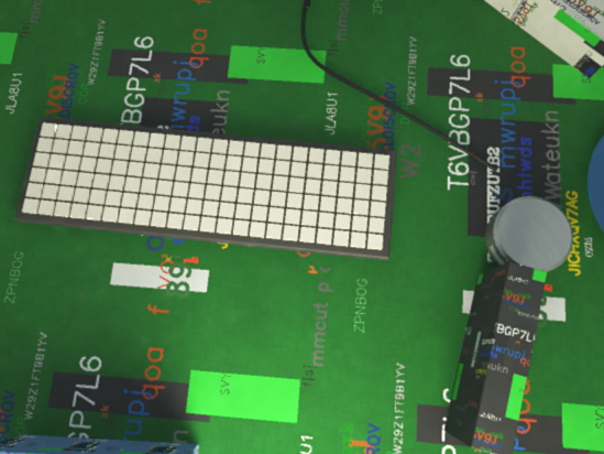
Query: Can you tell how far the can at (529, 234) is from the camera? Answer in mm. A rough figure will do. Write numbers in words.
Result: Five hundred forty-three millimetres.
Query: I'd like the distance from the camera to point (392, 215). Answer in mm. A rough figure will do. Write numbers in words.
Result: Five hundred seventy-five millimetres.
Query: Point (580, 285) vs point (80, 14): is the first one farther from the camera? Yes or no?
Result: No.
